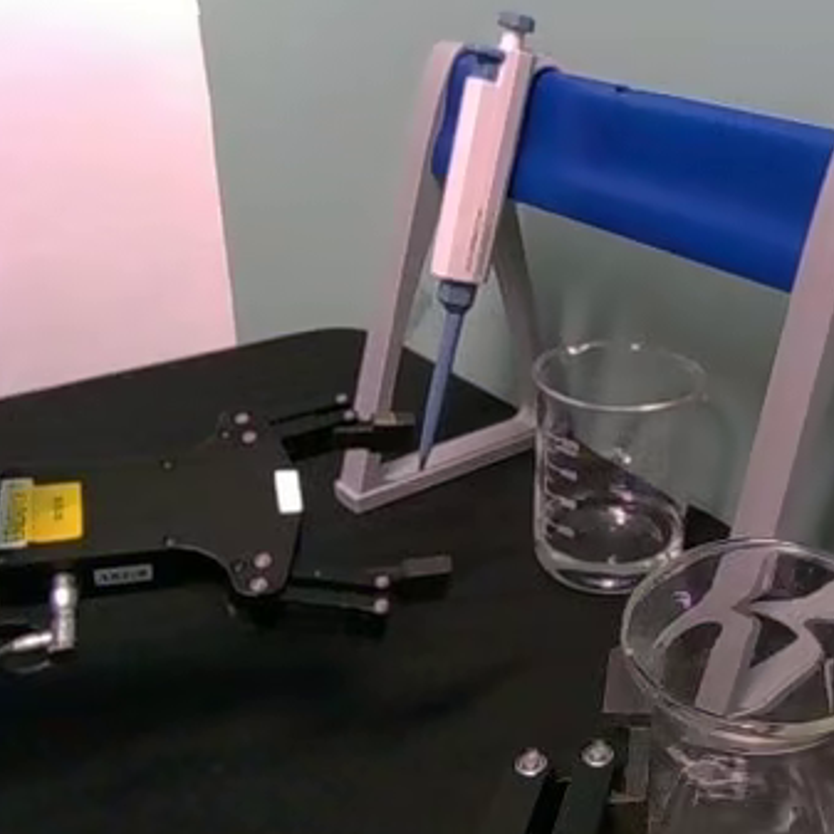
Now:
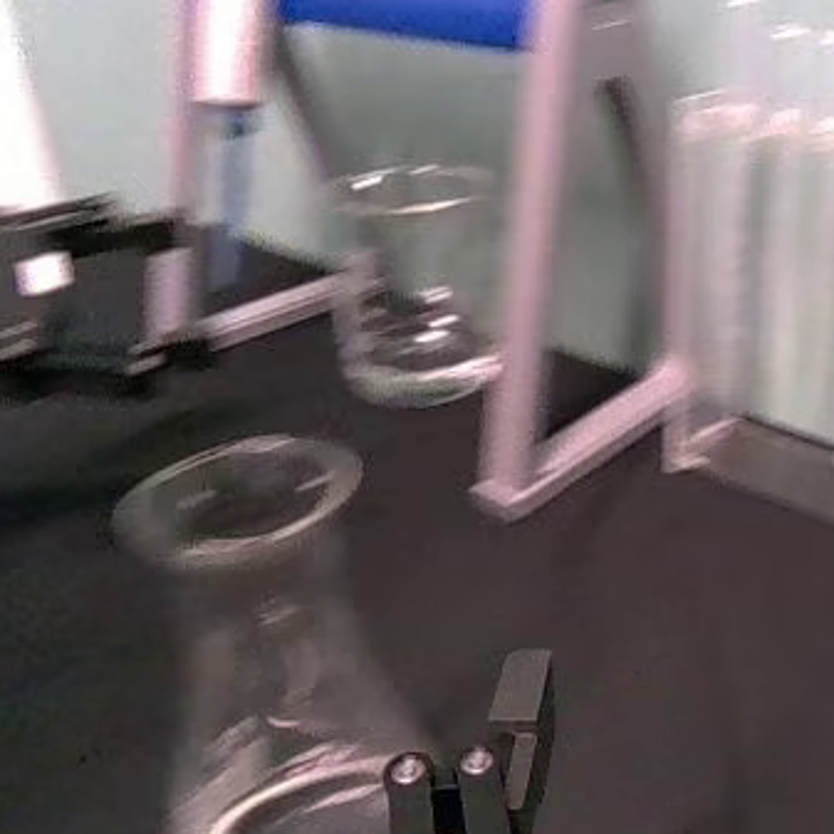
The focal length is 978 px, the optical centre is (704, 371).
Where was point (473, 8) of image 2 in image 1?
[737, 232]
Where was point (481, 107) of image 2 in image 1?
[691, 291]
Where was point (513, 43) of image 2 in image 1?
[772, 277]
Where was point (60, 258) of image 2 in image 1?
[299, 466]
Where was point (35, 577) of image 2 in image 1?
[230, 785]
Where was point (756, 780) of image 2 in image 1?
out of view
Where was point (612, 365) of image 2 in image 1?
hidden
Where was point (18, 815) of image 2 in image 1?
out of view
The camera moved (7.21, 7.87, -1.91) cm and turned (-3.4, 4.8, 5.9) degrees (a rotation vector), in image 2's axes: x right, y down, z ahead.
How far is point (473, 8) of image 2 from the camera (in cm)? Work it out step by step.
Match in image 1: (737, 232)
Lens distortion: small
Without the rotation = (737, 232) rotated by (3.4, -4.8, -5.9) degrees = (637, 174)
Shift in y = 174 - 8 = 166 px
Pixels from centre = 174 - 371 = -197 px
Depth = (focal length · move down - pixels from centre · move ahead) / shift = (978 · 7.87 - (-197) · (-1.91)) / 166 = (7696.86 - 376.27) / 166 = 7320.59 / 166 = 44.1 cm
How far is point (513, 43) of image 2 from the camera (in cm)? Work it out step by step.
Match in image 1: (772, 277)
Lens distortion: small
Without the rotation = (772, 277) rotated by (3.4, -4.8, -5.9) degrees = (677, 216)
Shift in y = 216 - 43 = 173 px
Pixels from centre = 216 - 371 = -155 px
Depth = (focal length · move down - pixels from centre · move ahead) / shift = (978 · 7.87 - (-155) · (-1.91)) / 173 = (7696.86 - 296.05) / 173 = 7400.81 / 173 = 42.8 cm
